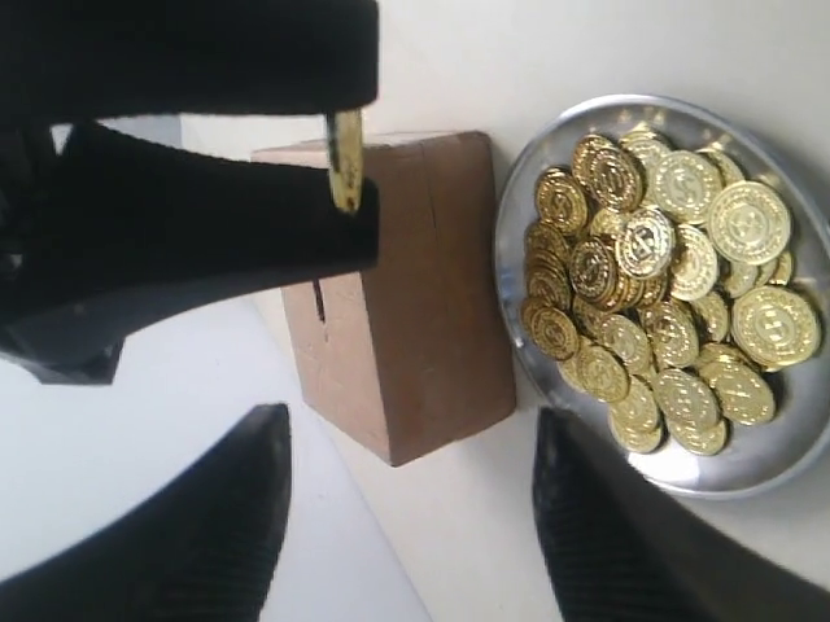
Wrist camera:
the gold coin at (750,226) width estimate (millimeters)	33
